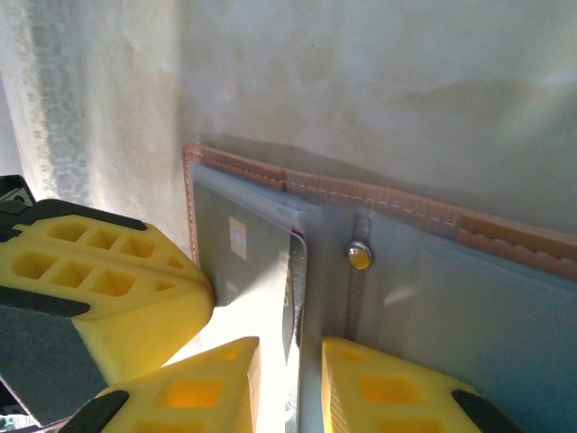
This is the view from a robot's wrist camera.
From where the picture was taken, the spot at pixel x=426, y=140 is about 2.6 inches away.
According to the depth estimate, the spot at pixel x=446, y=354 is 2.8 inches from the camera.
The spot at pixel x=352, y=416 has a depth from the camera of 2.3 inches.
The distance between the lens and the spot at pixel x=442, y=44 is 2.4 inches.
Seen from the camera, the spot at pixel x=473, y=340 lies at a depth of 2.6 inches.
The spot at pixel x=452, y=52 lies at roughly 2.4 inches from the camera.
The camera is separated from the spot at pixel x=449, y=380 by 2.6 inches.
